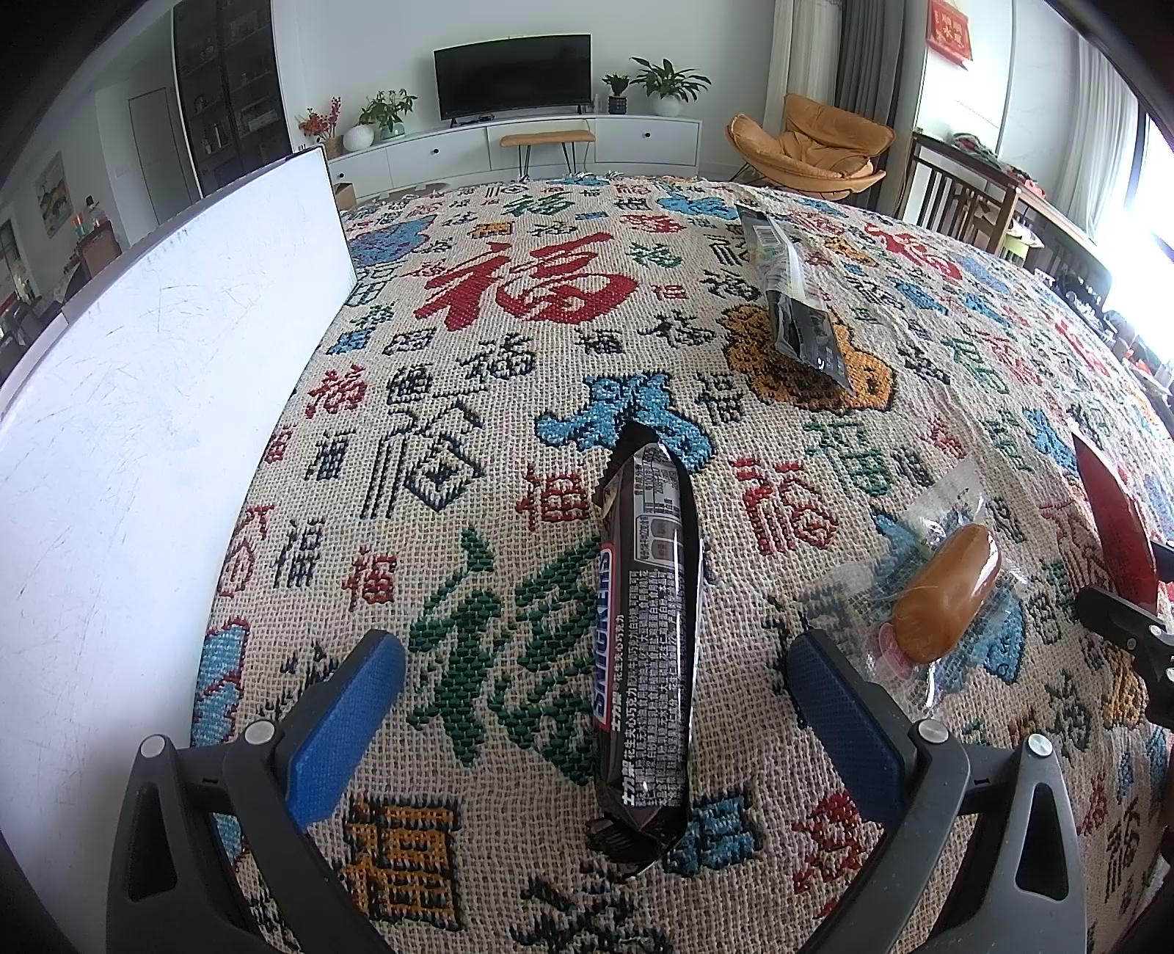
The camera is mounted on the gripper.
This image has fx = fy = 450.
**Would a ruler show the dark chocolate bar @ [650, 632] as wider than 0.01m?
A) No
B) Yes**
B

**Checking: how far is the dark chocolate bar @ [650, 632] from my camera right now?
A) 0.148m
B) 0.036m
C) 0.058m
D) 0.093m**
D

